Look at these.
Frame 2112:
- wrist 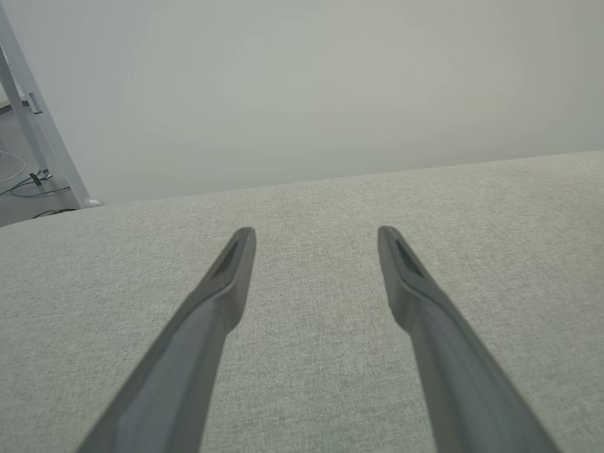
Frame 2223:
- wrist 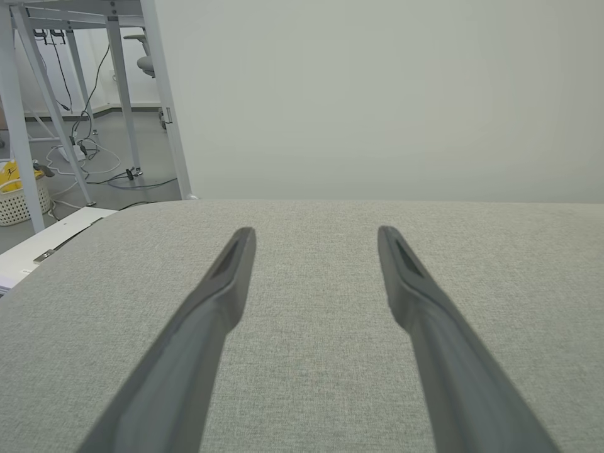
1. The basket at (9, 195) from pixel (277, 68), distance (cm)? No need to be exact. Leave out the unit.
121
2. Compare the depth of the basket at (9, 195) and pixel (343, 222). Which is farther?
basket at (9, 195)
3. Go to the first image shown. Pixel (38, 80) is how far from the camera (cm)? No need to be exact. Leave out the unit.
48
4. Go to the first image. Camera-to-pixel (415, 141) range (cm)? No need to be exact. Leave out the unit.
60
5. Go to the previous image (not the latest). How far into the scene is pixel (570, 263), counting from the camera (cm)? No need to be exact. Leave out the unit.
23
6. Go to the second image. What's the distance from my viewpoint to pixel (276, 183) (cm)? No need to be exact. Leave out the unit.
73
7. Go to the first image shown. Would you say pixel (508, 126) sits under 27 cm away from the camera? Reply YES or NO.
NO
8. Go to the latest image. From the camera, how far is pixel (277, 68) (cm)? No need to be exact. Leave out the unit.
60
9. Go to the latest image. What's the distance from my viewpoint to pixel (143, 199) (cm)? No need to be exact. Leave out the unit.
136
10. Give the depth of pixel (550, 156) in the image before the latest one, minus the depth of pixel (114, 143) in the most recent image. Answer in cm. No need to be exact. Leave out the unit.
-160
